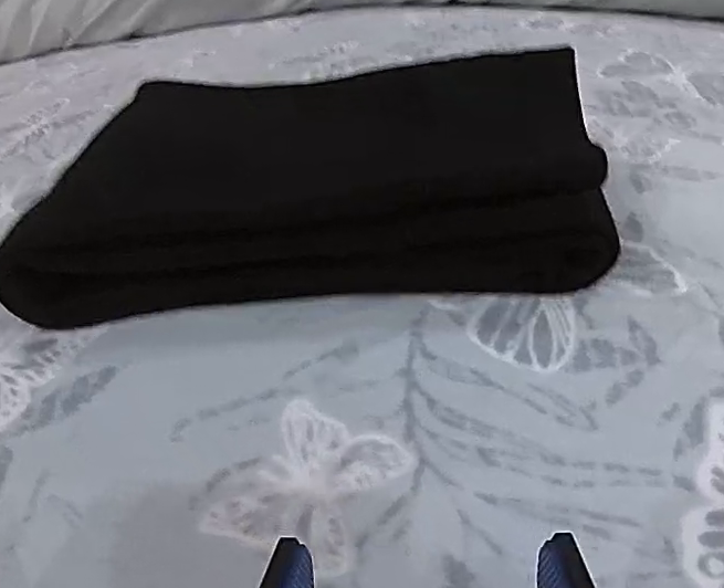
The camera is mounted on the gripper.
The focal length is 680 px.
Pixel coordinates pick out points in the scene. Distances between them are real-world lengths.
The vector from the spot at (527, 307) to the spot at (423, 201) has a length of 6 cm.
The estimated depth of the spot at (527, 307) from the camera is 29 cm.
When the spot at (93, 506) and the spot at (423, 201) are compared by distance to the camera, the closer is the spot at (93, 506).
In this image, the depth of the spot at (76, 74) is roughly 77 cm.
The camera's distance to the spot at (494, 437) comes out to 23 cm.
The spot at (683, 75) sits 53 cm from the camera.
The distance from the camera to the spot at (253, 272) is 30 cm.
